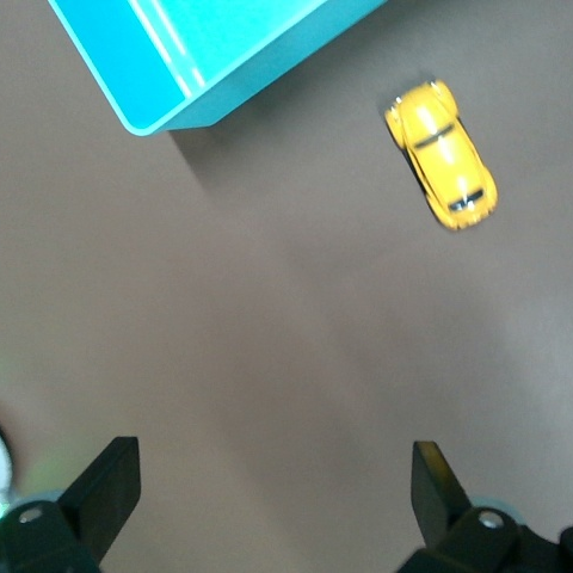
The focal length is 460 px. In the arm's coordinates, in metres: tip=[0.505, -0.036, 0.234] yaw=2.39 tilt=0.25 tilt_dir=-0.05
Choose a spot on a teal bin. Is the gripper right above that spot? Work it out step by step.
Teal bin: at (176, 65)
Spot straight below the gripper: (347, 294)
Gap right in the picture: about -0.137 m
Gap up in the picture: about 0.189 m
Picture right, in the arm's axes = (cos(yaw), sin(yaw)) = (cos(2.39), sin(2.39)) = (-0.731, 0.683)
Picture up, in the arm's axes = (-sin(yaw), cos(yaw)) = (-0.683, -0.731)
Move = gap right * picture right + gap up * picture up = -0.137 * (-0.731, 0.683) + 0.189 * (-0.683, -0.731) = (-0.029, -0.232) m
New position = tip + move = (0.505, -0.036) + (-0.029, -0.232) = (0.476, -0.268) m
Length of the move = sqrt((-0.029)^2 + (-0.232)^2) = 0.234 m
Lined up (within 0.02 m)? 0.234 >= 0.02, so no
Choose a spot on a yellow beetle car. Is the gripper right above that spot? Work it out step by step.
Yellow beetle car: at (425, 124)
Spot straight below the gripper: (347, 294)
Gap right in the picture: about 0.058 m
Gap up in the picture: about 0.131 m
Picture right, in the arm's axes = (cos(yaw), sin(yaw)) = (cos(2.39), sin(2.39)) = (-0.731, 0.683)
Picture up, in the arm's axes = (-sin(yaw), cos(yaw)) = (-0.683, -0.731)
Move = gap right * picture right + gap up * picture up = 0.058 * (-0.731, 0.683) + 0.131 * (-0.683, -0.731) = (-0.132, -0.056) m
New position = tip + move = (0.505, -0.036) + (-0.132, -0.056) = (0.373, -0.092) m
Length of the move = sqrt((-0.132)^2 + (-0.056)^2) = 0.143 m
Lined up (within 0.02 m)? 0.143 >= 0.02, so no
